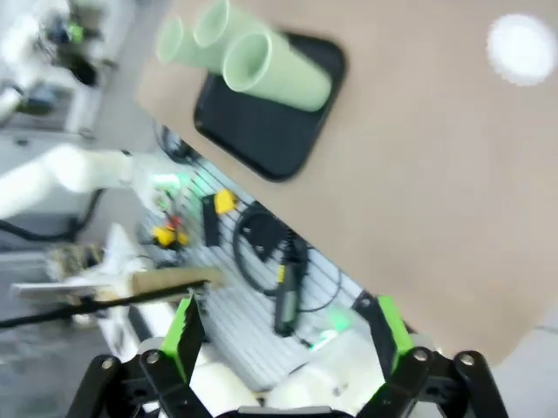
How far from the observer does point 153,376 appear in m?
0.08

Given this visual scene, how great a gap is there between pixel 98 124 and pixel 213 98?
3762mm

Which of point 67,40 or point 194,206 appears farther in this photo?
point 67,40

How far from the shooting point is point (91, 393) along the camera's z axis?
0.234 feet

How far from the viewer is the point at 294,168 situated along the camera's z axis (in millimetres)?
518

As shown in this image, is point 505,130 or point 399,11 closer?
point 505,130

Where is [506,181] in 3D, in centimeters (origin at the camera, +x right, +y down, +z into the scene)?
(27.8, -4.7, 32.3)

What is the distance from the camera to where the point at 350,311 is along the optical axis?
0.61 metres

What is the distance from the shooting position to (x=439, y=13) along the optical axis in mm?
350

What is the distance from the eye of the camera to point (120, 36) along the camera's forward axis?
3.16 meters

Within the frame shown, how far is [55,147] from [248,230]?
3.94m

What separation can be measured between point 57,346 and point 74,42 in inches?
133.55

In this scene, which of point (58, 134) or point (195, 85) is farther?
point (58, 134)

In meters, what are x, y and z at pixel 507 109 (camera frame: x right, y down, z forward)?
(0.286, -0.139, 0.312)

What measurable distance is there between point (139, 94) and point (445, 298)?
1008 millimetres

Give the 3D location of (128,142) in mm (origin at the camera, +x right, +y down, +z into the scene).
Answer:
(-1537, -768, 2849)

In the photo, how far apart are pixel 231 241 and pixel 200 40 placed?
1.731 ft

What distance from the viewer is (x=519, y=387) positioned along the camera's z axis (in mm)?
407

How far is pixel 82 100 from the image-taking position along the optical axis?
3.31 m

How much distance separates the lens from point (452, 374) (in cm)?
8.6

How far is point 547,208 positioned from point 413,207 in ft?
0.61

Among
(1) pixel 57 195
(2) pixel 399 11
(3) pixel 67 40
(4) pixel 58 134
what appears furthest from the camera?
(1) pixel 57 195

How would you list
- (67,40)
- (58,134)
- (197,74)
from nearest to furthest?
(197,74) → (67,40) → (58,134)
